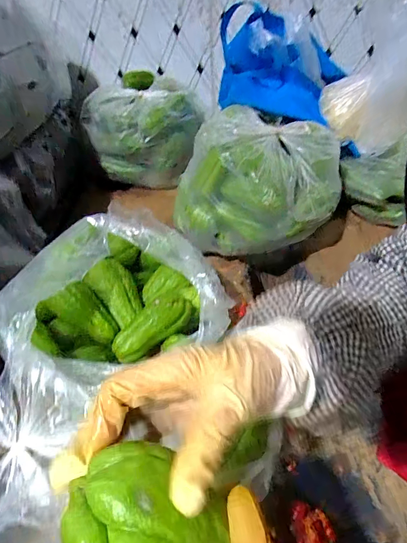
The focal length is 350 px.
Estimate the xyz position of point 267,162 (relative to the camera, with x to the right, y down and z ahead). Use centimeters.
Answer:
(11.4, -19.4, 62.0)

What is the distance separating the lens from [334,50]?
3.171 ft

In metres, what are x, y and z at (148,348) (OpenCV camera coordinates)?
(-0.081, 0.112, 0.509)

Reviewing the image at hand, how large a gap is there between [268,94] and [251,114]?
3.67 inches

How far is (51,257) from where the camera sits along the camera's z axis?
516 mm

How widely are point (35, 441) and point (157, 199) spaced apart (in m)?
0.664

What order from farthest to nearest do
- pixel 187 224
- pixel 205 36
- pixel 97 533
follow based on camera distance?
pixel 205 36 > pixel 187 224 > pixel 97 533

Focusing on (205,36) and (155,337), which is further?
(205,36)

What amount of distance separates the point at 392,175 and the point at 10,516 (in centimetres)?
82.0

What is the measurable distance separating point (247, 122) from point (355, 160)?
10.78 inches

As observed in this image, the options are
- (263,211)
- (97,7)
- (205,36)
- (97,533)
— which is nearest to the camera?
(97,533)

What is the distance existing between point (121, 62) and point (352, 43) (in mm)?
638

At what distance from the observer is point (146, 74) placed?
88.0cm

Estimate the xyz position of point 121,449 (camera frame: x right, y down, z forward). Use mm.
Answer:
(-42, 93, 182)

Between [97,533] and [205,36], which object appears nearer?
[97,533]

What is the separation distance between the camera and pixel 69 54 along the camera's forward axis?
0.910m

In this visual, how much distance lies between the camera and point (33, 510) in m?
0.325

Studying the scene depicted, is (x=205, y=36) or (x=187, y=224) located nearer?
(x=187, y=224)

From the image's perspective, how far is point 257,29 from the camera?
2.169ft

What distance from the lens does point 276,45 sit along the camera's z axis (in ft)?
2.172

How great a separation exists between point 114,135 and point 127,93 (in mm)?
129

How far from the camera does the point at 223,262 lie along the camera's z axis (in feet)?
2.449

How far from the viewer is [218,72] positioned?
3.352 ft
